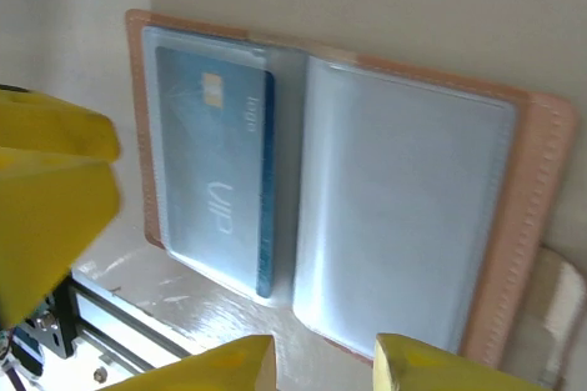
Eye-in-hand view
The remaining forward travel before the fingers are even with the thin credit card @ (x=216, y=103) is 9 centimetres.
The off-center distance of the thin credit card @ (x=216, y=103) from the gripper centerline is 4 centimetres left.
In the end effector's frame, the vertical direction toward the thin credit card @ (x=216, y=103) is up.
